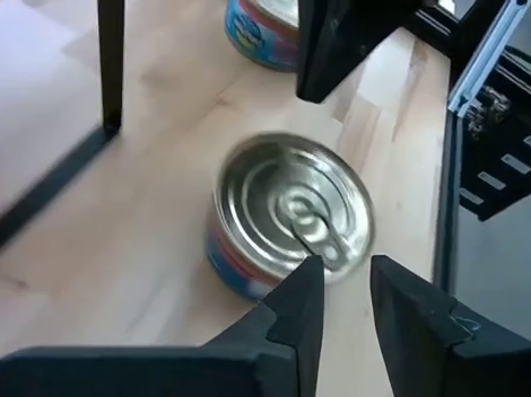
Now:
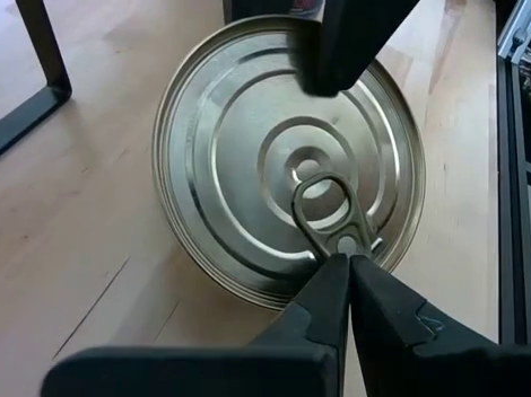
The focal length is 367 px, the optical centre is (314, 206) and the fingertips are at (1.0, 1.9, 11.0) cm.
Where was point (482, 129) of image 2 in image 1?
[429, 172]
